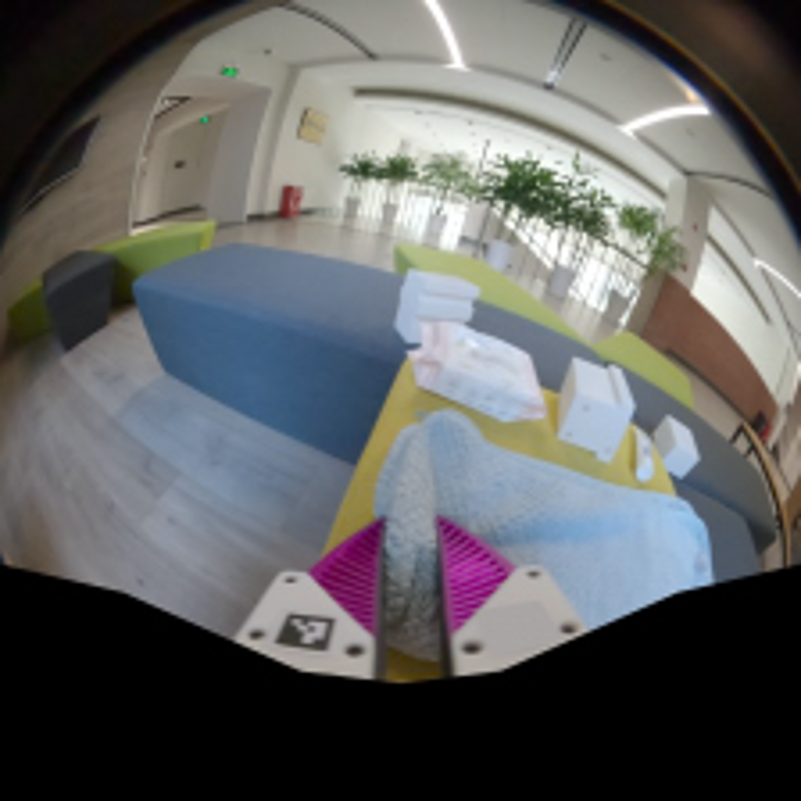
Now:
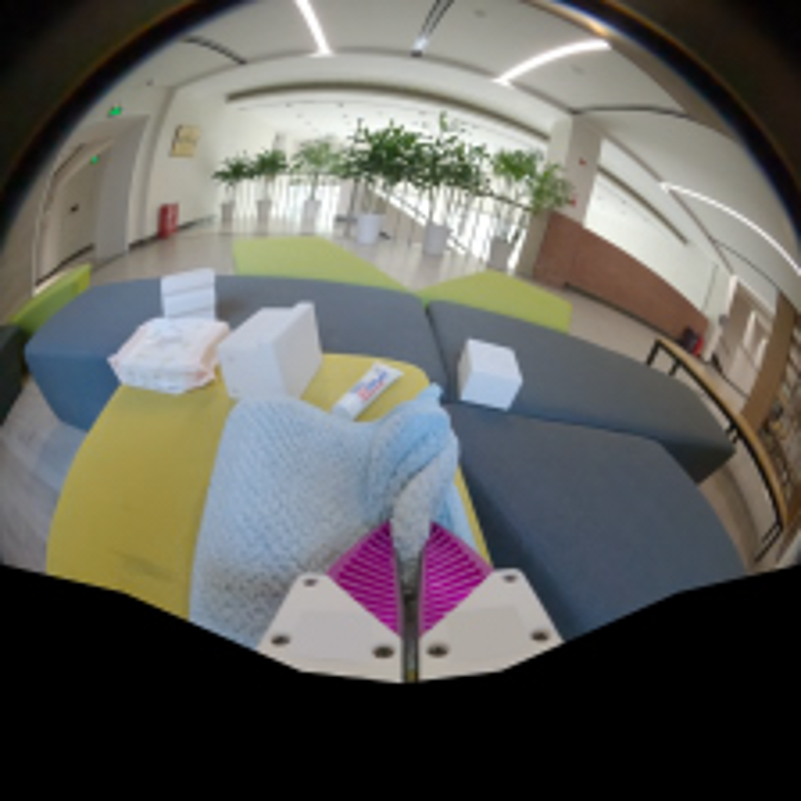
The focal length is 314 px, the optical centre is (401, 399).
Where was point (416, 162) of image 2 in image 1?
[550, 200]
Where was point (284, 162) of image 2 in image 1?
[413, 170]
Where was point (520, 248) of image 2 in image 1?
[633, 305]
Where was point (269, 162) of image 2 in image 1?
[400, 168]
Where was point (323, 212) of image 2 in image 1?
[447, 229]
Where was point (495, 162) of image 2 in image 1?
[621, 214]
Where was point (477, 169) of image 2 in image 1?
[606, 218]
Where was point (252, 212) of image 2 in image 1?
[377, 214]
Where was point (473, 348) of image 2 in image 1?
[673, 426]
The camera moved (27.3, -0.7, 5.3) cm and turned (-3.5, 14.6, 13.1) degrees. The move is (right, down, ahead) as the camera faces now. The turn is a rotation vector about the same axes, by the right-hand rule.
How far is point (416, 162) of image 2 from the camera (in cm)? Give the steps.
In image 1: (550, 200)
Lens distortion: too large to triangulate
Depth by eye ~ 304.4 cm
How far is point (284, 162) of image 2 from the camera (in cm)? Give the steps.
In image 1: (413, 170)
Lens distortion: too large to triangulate
Depth by eye ~ 442.4 cm
